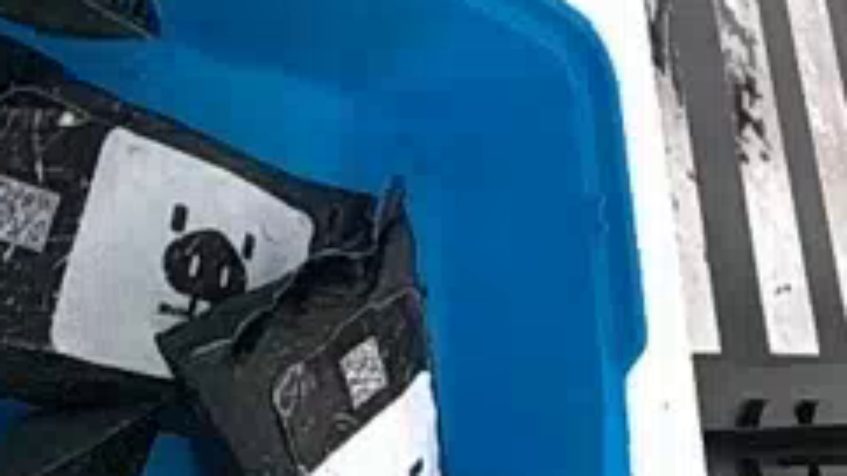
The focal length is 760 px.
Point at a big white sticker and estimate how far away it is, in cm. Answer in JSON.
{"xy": [187, 239], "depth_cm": 19.4}
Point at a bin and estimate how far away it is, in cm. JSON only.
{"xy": [365, 54], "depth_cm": 25.9}
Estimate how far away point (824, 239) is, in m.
2.848
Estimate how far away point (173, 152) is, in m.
0.196
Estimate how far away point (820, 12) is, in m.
3.473
